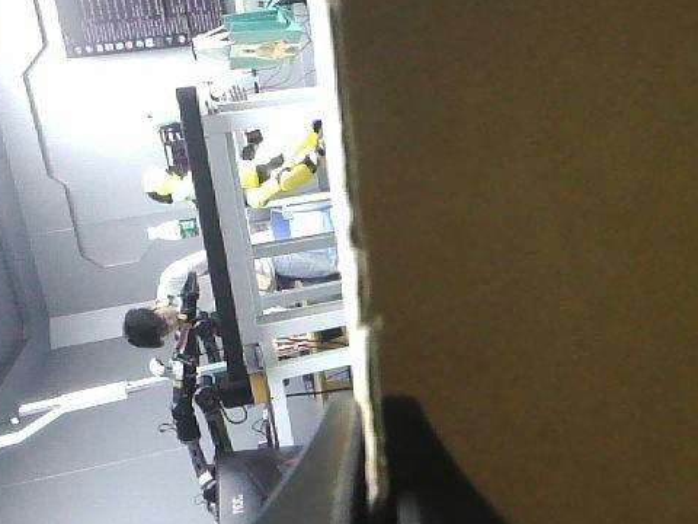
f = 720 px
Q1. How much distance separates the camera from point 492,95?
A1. That's 0.135 metres.

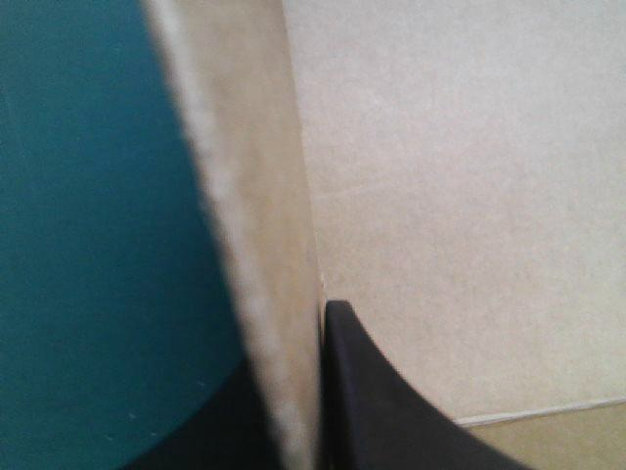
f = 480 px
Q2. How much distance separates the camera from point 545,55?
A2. That's 0.146 metres.

